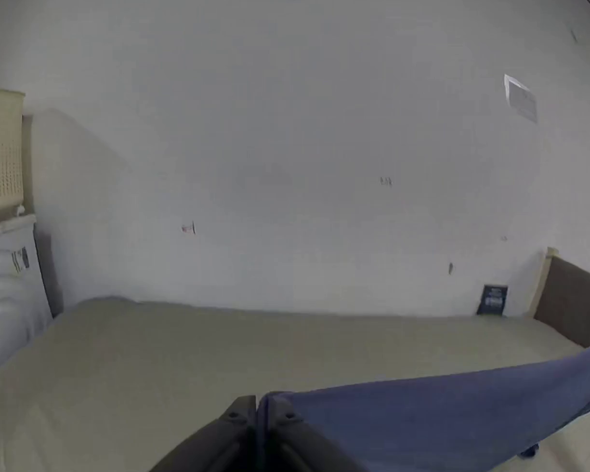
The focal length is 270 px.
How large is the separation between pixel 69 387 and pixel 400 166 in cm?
111.5

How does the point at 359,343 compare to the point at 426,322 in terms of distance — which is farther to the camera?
the point at 426,322

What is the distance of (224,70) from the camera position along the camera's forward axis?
0.77 m

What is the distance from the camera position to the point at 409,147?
86.9 cm

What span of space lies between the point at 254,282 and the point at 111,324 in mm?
489

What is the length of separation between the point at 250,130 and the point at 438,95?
0.68 metres

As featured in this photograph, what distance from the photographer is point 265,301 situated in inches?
36.33

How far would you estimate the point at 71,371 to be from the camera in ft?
1.40

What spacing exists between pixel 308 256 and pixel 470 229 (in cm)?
65.4

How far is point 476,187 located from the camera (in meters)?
0.92

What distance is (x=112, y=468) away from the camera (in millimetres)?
242

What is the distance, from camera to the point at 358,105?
83.0 cm

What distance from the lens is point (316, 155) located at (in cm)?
85.0

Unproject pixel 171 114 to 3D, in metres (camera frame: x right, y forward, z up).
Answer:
(-0.382, 0.783, 0.411)

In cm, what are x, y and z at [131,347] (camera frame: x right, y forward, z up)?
(-41.7, 57.0, -27.2)

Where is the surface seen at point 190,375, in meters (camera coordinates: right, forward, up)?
(-0.226, 0.511, -0.301)

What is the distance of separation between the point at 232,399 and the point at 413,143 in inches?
36.36

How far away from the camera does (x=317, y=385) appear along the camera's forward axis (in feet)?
1.73

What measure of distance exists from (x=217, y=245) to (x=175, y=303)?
253mm

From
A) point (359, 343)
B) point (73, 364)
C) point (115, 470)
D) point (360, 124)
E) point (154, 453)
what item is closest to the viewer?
point (115, 470)

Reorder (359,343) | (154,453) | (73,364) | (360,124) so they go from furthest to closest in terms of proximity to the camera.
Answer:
(360,124)
(359,343)
(73,364)
(154,453)

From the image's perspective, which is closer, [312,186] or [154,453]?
[154,453]
